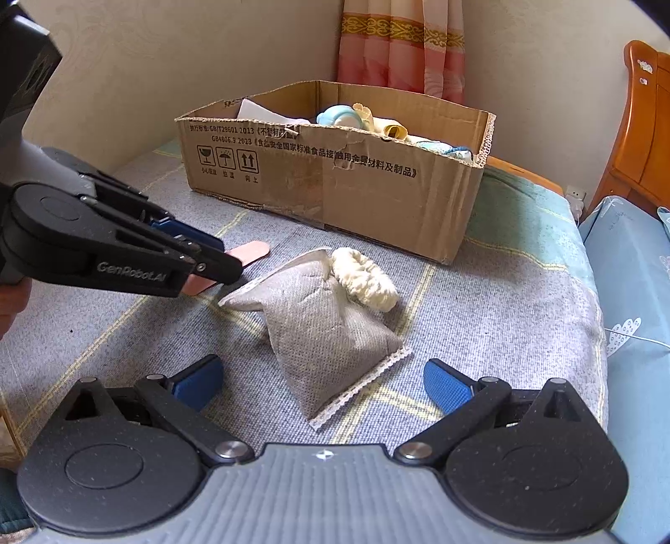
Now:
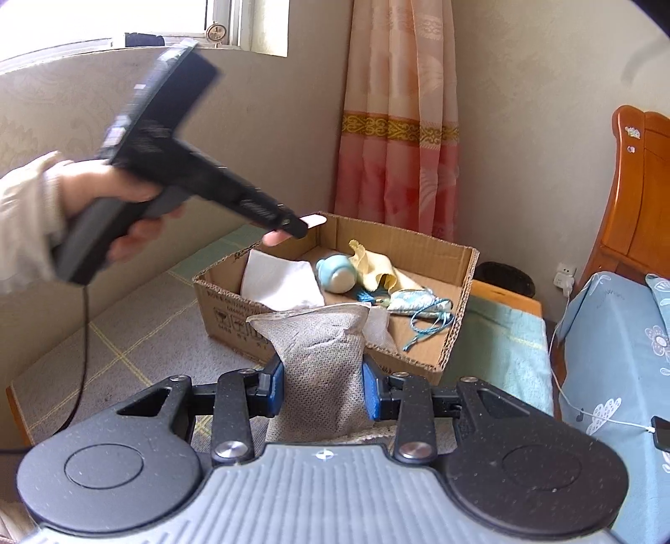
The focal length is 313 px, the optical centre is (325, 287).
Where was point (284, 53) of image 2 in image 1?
out of view
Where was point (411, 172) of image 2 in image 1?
[415, 72]
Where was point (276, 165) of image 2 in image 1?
[272, 56]
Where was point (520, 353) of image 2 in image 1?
[551, 220]
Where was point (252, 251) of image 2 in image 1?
[245, 101]
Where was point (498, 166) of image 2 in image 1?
[505, 81]
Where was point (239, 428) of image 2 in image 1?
on the gripper
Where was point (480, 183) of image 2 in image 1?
[487, 96]
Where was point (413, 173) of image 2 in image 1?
[417, 73]
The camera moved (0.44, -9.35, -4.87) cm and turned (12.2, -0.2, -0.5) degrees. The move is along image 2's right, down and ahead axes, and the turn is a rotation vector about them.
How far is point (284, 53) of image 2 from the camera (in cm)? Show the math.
In image 1: out of view, so can't triangulate
Depth: about 53.6 cm
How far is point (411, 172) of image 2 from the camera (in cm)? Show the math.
In image 1: (415, 72)
Lens distortion: too large to triangulate
Depth: about 80.9 cm
